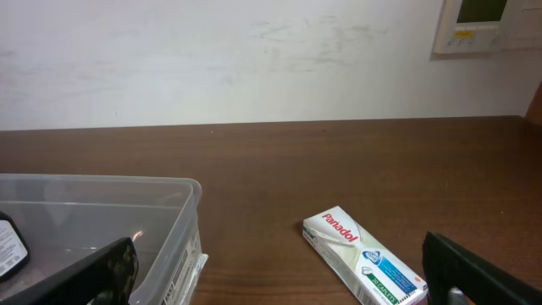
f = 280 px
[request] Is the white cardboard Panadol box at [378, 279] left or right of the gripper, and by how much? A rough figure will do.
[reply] 4 inches to the right.
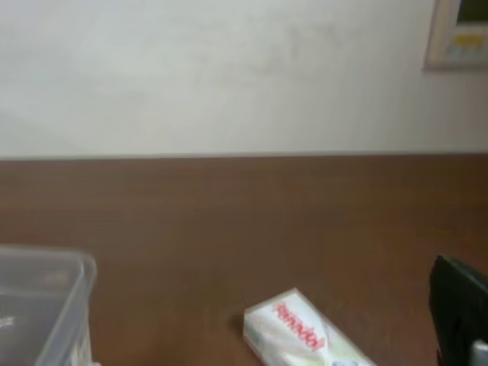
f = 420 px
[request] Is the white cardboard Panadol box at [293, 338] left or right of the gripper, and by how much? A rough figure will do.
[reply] 3 inches to the right.
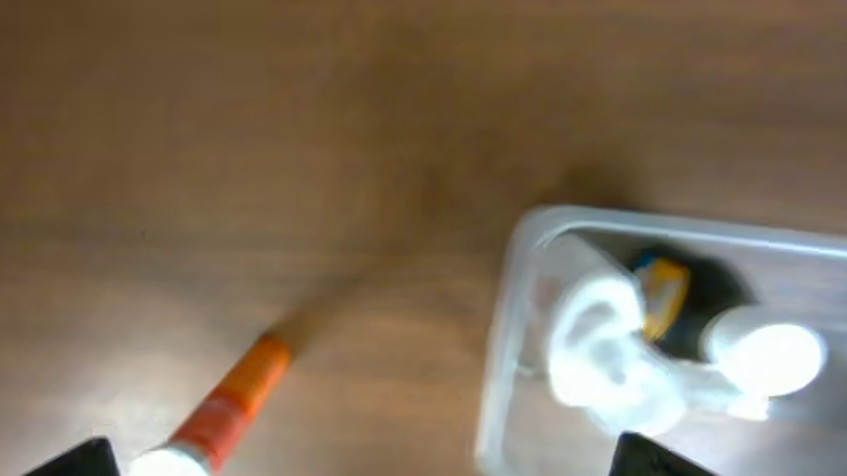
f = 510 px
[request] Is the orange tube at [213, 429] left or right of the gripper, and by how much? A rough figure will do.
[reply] 3 inches to the left.
